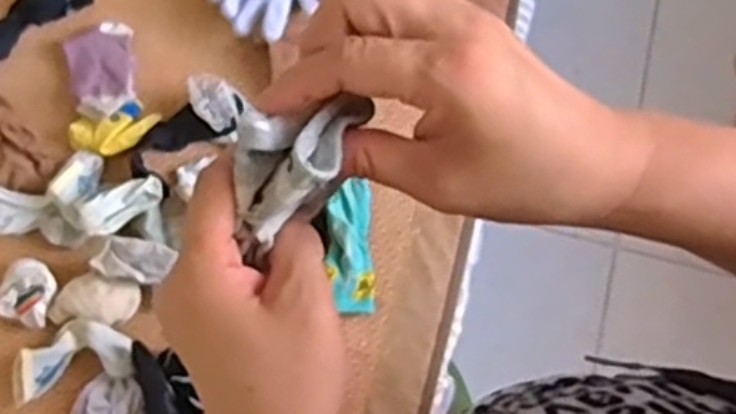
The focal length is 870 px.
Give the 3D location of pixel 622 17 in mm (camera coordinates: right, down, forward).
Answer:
(395, -310, 1512)

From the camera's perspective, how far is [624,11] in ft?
4.97

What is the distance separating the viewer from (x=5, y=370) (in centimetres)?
83.7

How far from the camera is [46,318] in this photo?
83.9 centimetres

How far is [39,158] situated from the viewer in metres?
0.88

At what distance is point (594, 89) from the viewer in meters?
1.48

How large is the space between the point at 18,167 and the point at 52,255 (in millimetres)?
101

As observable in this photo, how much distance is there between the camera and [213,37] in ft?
3.09

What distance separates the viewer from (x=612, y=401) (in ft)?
1.56

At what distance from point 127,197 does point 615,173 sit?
59.3 cm

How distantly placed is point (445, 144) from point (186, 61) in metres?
0.66

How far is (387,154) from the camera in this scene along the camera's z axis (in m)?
0.34

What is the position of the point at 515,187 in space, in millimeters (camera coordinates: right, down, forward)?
(50, -8, 334)

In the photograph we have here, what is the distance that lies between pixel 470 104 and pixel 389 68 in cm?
3.0

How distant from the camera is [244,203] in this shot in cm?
33.6

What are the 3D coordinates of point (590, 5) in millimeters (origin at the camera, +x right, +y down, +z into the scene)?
(345, -330, 1503)
